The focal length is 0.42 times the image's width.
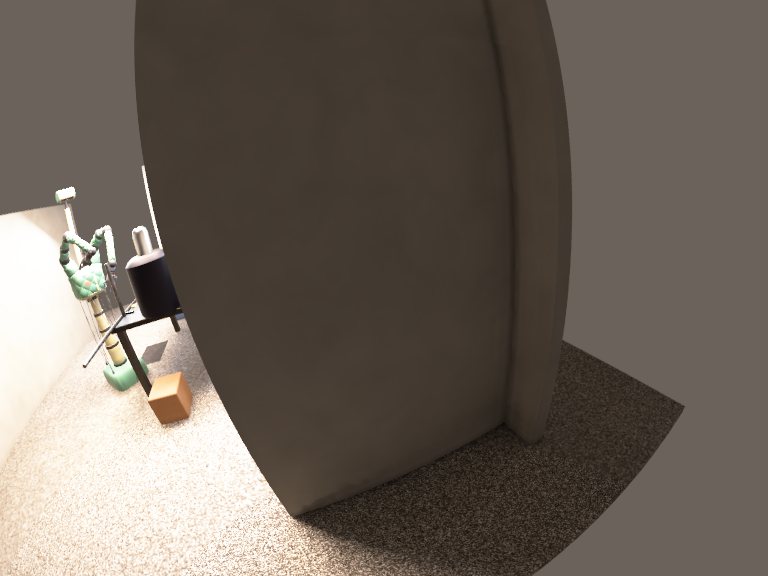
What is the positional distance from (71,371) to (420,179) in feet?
16.257

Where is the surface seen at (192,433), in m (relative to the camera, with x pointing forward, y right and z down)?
(1.937, -1.423, 1.081)

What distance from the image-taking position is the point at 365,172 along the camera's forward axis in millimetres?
1011

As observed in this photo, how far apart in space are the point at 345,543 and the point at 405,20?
7.226ft

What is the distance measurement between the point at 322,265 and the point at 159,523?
5.942 feet

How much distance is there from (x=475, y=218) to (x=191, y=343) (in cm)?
348.6

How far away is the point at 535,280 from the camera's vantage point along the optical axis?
130.8 centimetres

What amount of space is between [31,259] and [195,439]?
12.615 ft

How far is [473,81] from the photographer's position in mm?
1059

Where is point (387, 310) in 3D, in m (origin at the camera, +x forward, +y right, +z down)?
(1.198, 0.013, 0.084)

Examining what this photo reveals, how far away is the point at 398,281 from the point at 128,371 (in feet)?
10.108

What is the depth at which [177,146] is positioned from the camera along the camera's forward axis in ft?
2.450

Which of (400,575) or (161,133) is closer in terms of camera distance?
(161,133)

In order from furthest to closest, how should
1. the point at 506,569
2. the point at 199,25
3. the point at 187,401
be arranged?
the point at 187,401, the point at 506,569, the point at 199,25

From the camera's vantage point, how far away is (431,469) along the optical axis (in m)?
1.558

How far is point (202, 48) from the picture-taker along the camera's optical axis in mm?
673

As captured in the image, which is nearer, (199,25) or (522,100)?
(199,25)

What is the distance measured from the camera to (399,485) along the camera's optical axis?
1486 mm

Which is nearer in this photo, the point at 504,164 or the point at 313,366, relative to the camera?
the point at 313,366

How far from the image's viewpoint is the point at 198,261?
0.874 m

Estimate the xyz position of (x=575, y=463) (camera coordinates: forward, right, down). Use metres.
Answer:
(1.361, 1.043, 0.955)

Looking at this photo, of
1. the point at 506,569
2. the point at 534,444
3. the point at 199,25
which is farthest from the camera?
the point at 534,444

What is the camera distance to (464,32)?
97.7 cm
